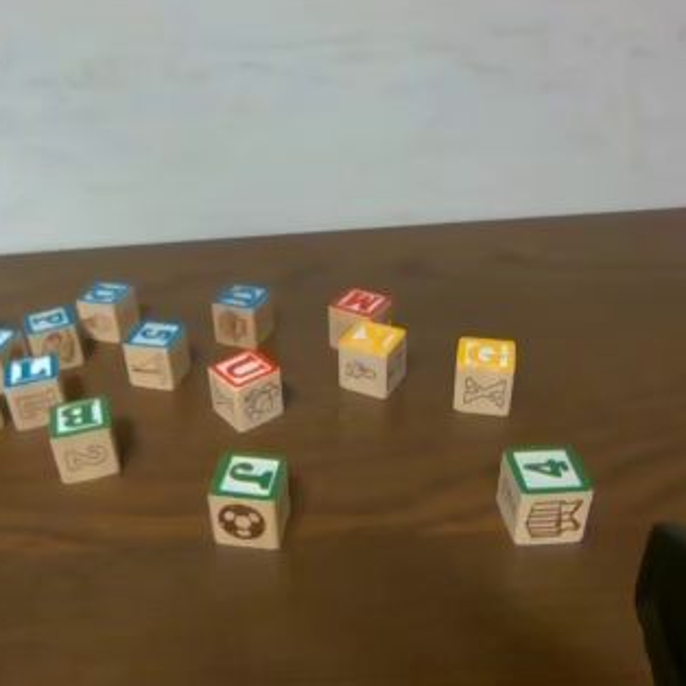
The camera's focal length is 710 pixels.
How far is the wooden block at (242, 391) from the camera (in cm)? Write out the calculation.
Physical size ≈ 4.3 cm
Edges: (212, 404), (281, 376)
Size in the image = √((281 - 212)² + (404 - 376)²) = 74 px
Depth = focal length × physical size / size in the image = 710 × 4.3 / 74 = 41.3 cm
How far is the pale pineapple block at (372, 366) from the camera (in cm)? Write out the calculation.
Physical size ≈ 4.3 cm
Edges: (372, 322), (372, 396)
Size in the image = 396 - 322 = 74 px
Depth = focal length × physical size / size in the image = 710 × 4.3 / 74 = 41.3 cm
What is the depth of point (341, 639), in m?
0.278
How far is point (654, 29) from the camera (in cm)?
53.9
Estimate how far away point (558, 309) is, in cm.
48.1
